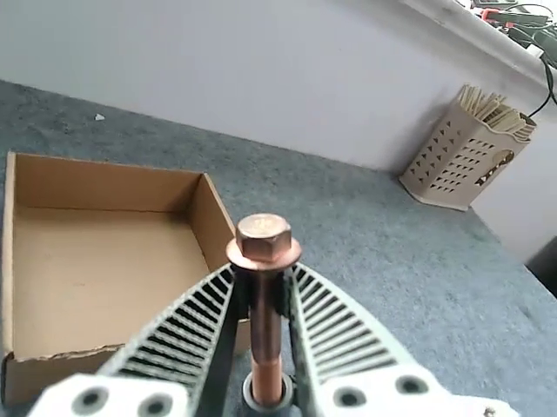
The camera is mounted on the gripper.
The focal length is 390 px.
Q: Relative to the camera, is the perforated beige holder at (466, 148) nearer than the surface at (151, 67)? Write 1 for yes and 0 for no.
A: 0
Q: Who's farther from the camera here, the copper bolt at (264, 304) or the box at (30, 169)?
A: The box.
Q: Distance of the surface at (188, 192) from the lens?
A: 0.358 m.
